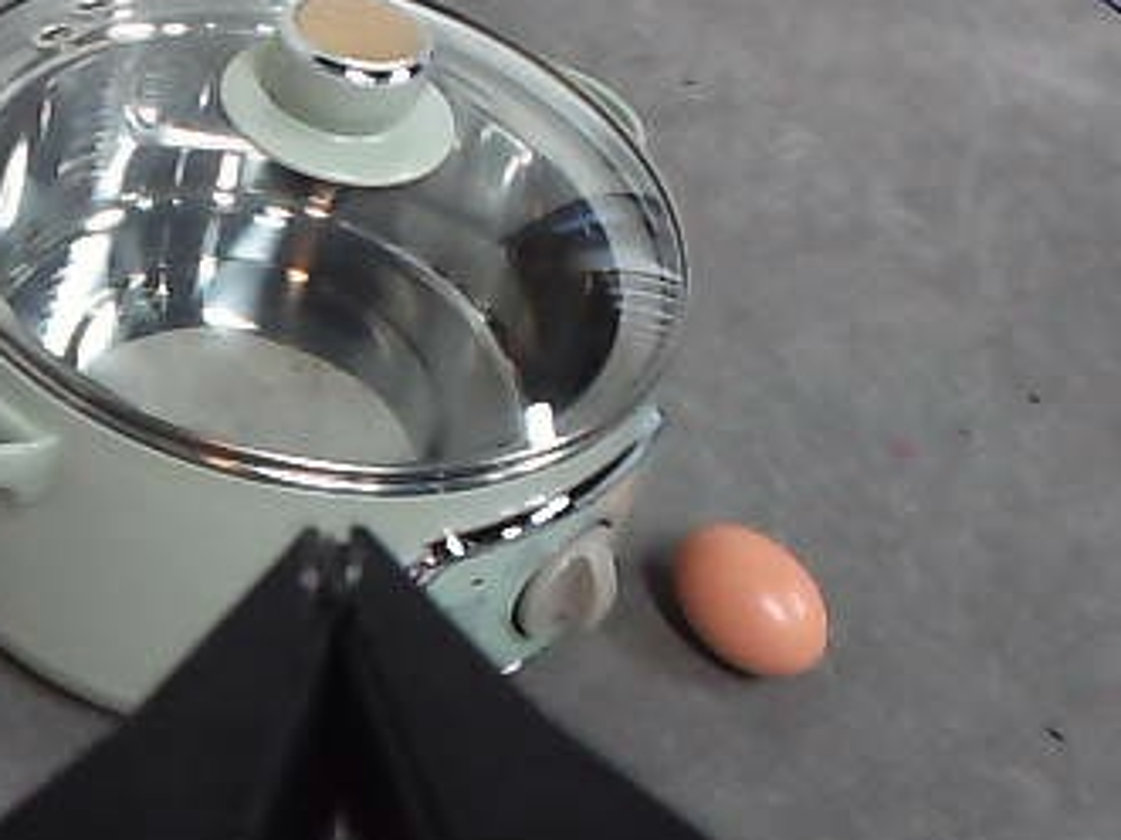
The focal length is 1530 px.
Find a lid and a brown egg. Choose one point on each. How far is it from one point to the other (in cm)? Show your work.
Lid: pixel (303, 232), depth ≈ 56.3 cm
Brown egg: pixel (750, 597), depth ≈ 52.0 cm
Offset across the image ≈ 19.6 cm
Depth offset = 56.3 − 52.0 = 4.3 cm
Distance = √(offset across the image² + depth offset²) = √(19.6² + 4.3²) = 20.1 cm
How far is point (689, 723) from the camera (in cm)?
51.8
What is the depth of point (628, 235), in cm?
49.8
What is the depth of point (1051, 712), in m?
0.555
